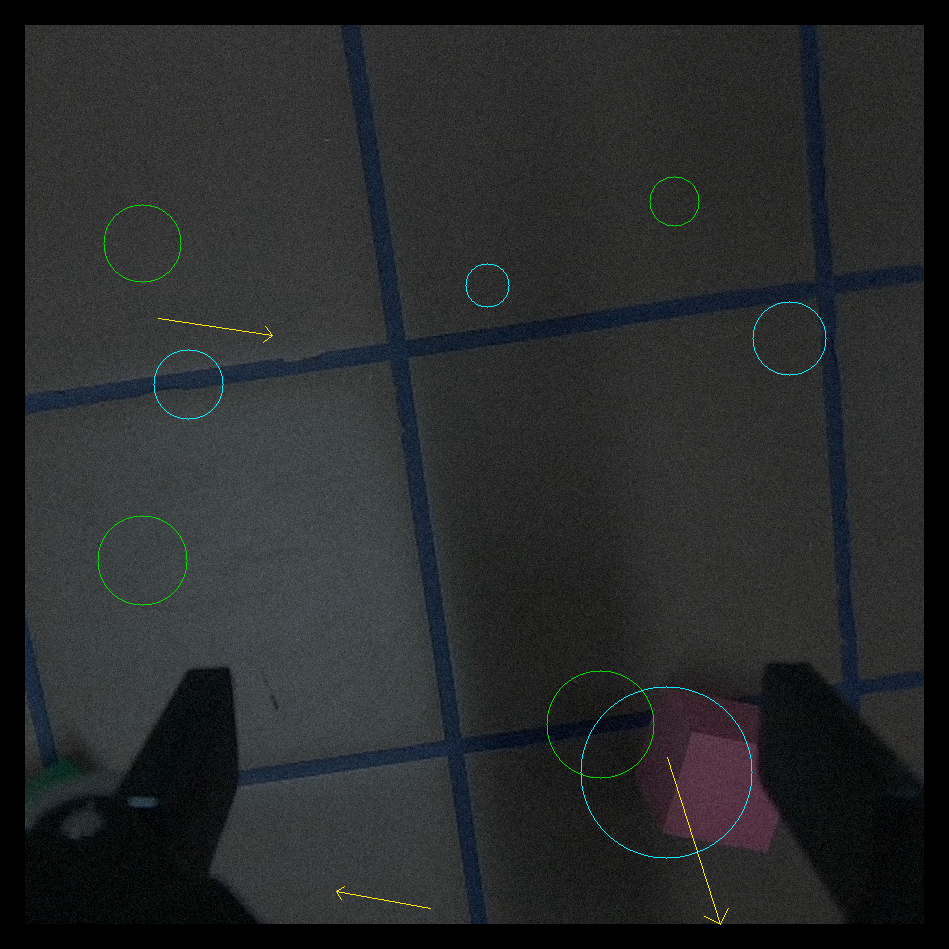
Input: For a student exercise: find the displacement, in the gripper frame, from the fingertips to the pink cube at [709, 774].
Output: Right 12.9cm, down 18.3cm, forward 27.7cm
